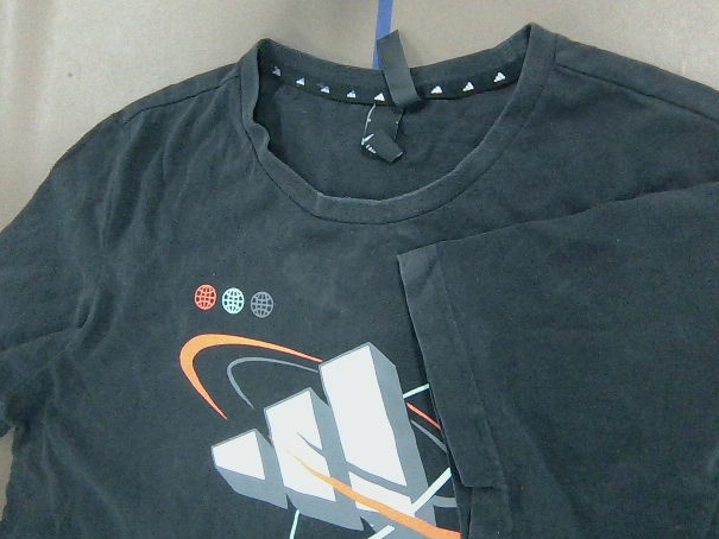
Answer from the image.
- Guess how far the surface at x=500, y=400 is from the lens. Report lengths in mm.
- Roughly 306 mm.
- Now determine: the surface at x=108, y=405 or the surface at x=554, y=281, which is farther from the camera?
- I think the surface at x=108, y=405.
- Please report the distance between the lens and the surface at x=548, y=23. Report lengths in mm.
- The depth is 324 mm.
